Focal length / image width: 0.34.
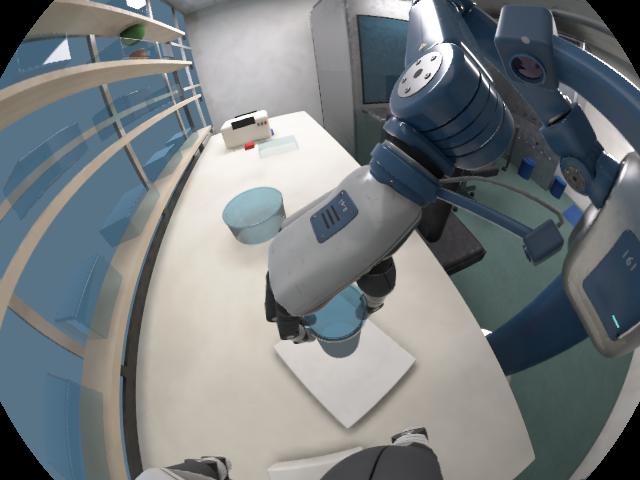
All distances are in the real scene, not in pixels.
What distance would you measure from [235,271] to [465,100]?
31.56 inches

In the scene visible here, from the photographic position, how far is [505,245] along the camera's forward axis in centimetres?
163.5

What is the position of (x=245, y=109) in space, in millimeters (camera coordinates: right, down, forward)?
(-1303, -2282, 3146)

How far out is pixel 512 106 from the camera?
216.7 centimetres

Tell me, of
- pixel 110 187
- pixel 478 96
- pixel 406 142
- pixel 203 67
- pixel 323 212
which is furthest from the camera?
pixel 203 67

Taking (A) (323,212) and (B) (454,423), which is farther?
(B) (454,423)

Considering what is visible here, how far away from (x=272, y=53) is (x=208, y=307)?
3.82 meters

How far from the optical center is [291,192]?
1056 mm

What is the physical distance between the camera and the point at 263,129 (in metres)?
1.61

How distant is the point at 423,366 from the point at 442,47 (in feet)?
2.06

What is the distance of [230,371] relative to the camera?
0.50 meters

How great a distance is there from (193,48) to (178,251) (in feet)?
11.88

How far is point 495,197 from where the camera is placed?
7.024 ft

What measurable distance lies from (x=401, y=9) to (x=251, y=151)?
2.25 m

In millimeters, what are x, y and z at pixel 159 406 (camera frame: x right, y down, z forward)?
(-511, 530, 402)

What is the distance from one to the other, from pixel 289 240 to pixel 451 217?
1.31 m

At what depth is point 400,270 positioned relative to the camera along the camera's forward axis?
2.228 ft

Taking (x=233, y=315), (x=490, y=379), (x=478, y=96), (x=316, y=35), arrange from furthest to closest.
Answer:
(x=316, y=35) → (x=233, y=315) → (x=490, y=379) → (x=478, y=96)

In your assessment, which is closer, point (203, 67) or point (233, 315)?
point (233, 315)

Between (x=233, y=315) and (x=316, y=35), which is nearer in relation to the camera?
(x=233, y=315)

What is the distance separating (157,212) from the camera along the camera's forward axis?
84.5cm

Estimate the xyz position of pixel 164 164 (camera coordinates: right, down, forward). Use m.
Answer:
(-1.314, -0.638, 1.418)

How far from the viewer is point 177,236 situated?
37.16 inches
